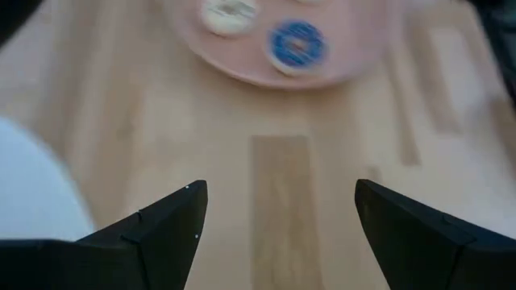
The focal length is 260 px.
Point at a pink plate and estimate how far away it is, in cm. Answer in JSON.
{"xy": [357, 23], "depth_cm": 23.6}
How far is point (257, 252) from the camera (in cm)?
17.4
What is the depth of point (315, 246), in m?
0.177
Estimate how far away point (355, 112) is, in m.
0.215
